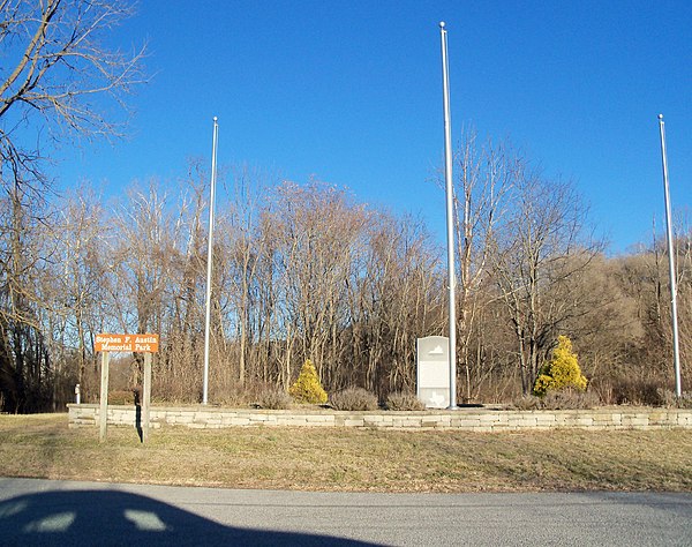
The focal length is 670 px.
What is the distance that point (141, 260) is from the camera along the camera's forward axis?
34.9 metres

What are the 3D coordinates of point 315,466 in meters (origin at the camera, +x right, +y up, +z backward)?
(-0.55, -3.48, -12.00)

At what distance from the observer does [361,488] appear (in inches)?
407

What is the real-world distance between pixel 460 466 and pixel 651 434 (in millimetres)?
6201

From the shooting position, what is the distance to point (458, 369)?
28031mm

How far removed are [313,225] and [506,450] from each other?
71.9 ft

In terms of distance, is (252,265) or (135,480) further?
(252,265)

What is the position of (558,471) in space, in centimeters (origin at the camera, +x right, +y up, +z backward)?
(372, -346, -1163)

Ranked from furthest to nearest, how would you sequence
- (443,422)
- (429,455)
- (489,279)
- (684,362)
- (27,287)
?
(489,279) → (684,362) → (27,287) → (443,422) → (429,455)

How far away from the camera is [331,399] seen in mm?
18141

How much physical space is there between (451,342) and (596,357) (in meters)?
18.5

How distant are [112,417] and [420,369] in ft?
26.0

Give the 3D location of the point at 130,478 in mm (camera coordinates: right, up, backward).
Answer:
(-3589, -3416, -11102)

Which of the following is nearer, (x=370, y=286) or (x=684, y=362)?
(x=684, y=362)

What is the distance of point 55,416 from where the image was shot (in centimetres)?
2030

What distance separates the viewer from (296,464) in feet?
40.0

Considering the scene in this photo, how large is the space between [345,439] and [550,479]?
4.86 metres

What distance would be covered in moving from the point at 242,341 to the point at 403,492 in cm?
2306

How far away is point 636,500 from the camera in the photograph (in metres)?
9.42

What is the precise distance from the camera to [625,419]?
52.9 ft

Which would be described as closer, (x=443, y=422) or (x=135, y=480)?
(x=135, y=480)

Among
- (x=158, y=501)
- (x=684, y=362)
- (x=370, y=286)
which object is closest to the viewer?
(x=158, y=501)

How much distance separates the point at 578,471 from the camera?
11.6 metres
